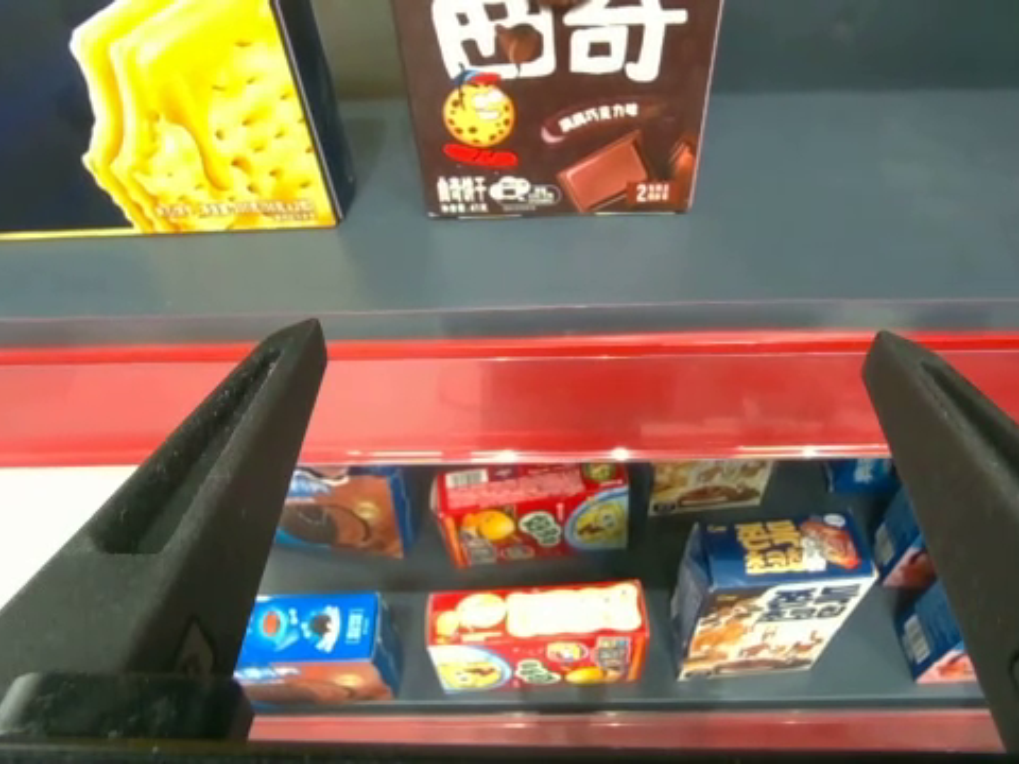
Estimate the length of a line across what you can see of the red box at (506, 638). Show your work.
Physical size ≈ 15.5 cm
Edges: (427, 644), (648, 630)
Size in the image = √((648 - 427)² + (644 - 630)²) = 221 px
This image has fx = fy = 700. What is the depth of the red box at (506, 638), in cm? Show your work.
Depth = focal length × physical size / size in the image = 700 × 15.5 / 221 = 49.1 cm
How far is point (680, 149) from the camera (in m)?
0.21
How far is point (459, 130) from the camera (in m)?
0.21
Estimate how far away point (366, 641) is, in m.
0.48
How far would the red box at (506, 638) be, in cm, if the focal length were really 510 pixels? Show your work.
Depth = focal length × physical size / size in the image = 510 × 15.5 / 221 = 35.8 cm
